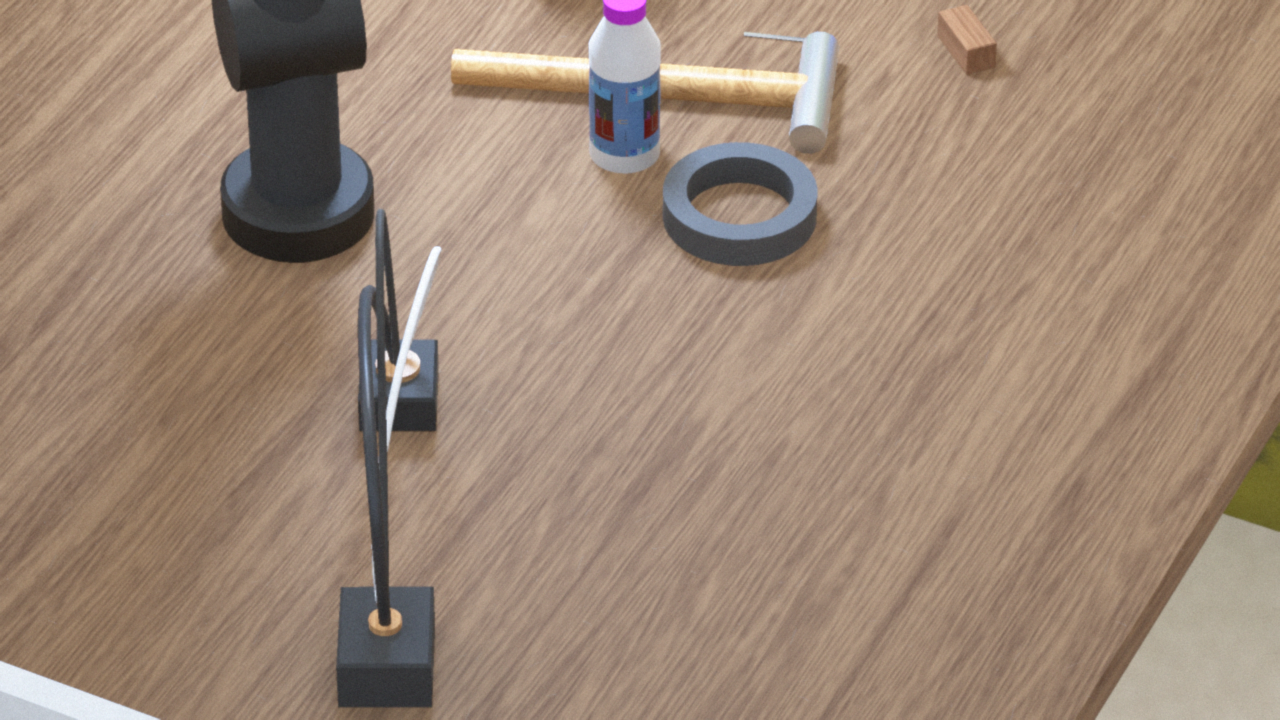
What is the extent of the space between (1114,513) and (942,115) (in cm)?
43.8

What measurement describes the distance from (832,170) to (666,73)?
14.6 centimetres

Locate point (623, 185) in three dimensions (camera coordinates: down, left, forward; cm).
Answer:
(-12.4, 1.2, 383.0)

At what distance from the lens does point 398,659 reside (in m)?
3.406

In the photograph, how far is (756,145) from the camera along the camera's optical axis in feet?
12.554

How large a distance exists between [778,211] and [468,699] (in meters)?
0.536

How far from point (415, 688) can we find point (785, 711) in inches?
9.30

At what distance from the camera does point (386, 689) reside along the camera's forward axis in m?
3.415

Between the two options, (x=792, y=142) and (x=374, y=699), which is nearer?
(x=374, y=699)

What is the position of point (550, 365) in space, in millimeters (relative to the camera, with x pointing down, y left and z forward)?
(4, 61, 3682)

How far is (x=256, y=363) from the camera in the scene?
12.082 feet

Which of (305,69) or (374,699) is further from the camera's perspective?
(305,69)

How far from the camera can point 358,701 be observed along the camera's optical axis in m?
3.422

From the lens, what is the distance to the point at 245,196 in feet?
12.351

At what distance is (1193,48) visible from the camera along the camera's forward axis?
3.953 m

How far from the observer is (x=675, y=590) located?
11.521 ft
